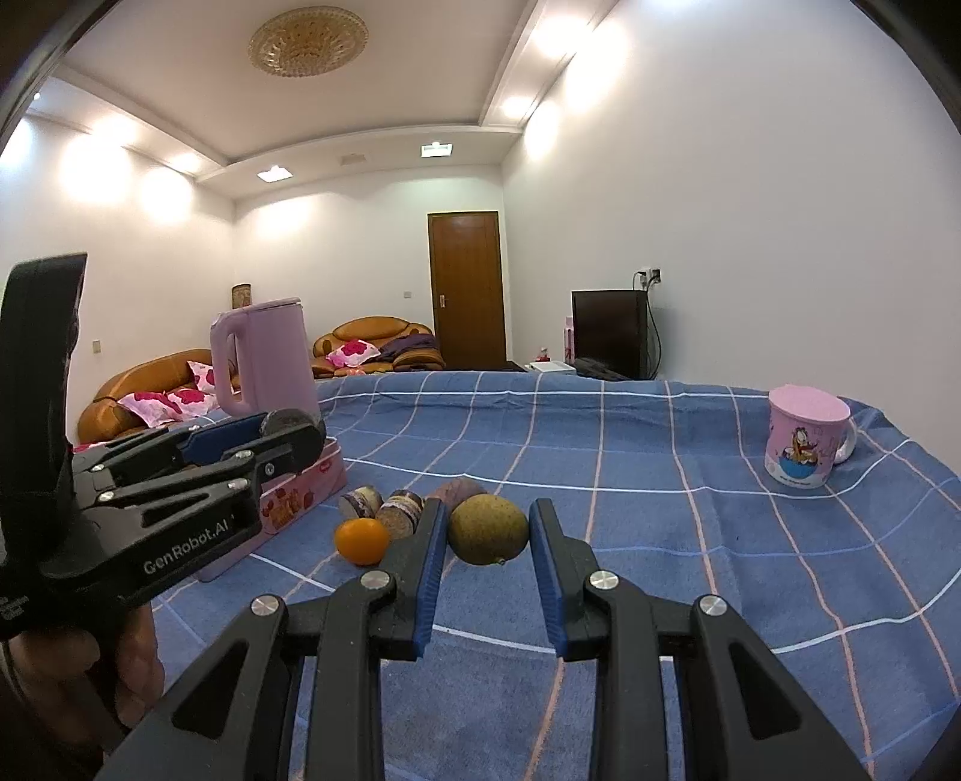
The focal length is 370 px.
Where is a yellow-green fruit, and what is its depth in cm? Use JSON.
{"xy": [488, 530], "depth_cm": 11.0}
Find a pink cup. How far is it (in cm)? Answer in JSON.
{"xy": [796, 424], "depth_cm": 26.2}
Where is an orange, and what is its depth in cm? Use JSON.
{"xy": [361, 540], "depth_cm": 23.4}
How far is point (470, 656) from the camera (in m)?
0.165
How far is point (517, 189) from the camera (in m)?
3.527
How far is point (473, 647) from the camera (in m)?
0.171
